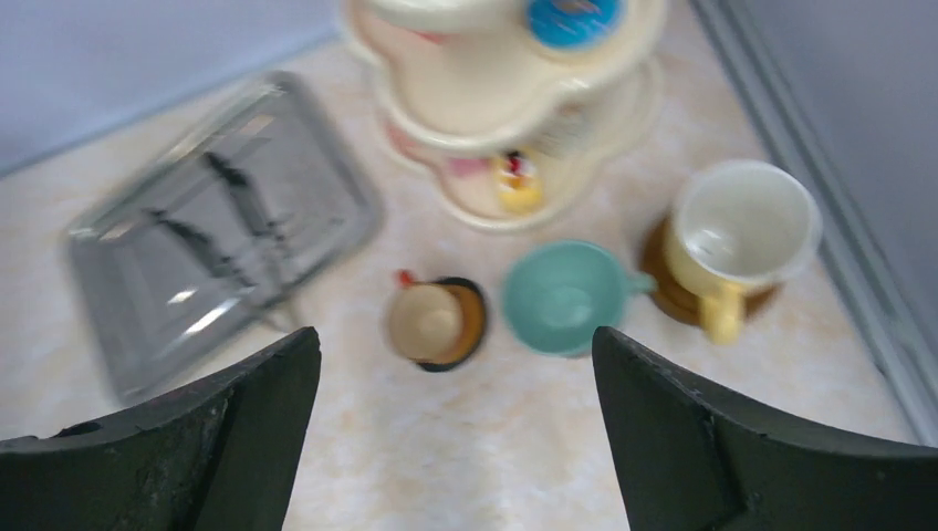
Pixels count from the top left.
For alignment with the cream-inside mug at (743, 232), would you move the gripper left or right? Right!
Along the approach direction, how far must the gripper still advance to reach the round coaster at (675, 301)? The round coaster at (675, 301) is 150 millimetres ahead.
How far is the teal cup at (567, 290) from my fingertips? Roughly 279 millimetres.
How far does the hand need to go straight ahead to be even with the cream-inside mug at (743, 232)? Estimated 195 millimetres.
